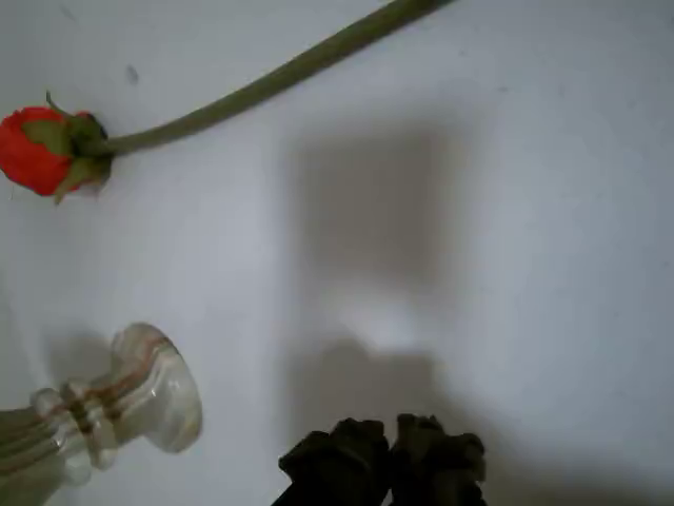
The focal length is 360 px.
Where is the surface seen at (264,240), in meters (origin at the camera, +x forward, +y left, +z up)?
(0.134, 0.016, 0.013)

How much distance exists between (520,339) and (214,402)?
124 mm

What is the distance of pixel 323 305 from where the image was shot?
12.6 cm

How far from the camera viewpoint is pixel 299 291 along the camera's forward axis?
130mm

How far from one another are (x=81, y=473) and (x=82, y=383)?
35 mm

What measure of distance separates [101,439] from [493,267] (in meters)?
0.149

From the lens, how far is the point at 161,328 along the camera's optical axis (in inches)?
6.61

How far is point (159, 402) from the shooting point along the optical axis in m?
0.157

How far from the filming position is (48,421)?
0.136 metres

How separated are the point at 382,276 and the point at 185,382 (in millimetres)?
98

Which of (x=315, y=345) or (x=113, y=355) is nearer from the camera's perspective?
(x=315, y=345)

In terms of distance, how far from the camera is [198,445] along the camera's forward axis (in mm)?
180

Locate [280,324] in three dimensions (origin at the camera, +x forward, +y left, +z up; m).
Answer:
(0.136, 0.010, -0.018)

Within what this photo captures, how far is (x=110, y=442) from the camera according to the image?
0.142 meters

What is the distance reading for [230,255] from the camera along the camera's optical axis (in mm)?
140

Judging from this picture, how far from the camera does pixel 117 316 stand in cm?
19.1

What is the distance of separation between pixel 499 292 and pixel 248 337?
9.0 centimetres

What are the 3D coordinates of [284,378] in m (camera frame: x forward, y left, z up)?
(0.139, 0.009, -0.039)

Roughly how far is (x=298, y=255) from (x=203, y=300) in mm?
50
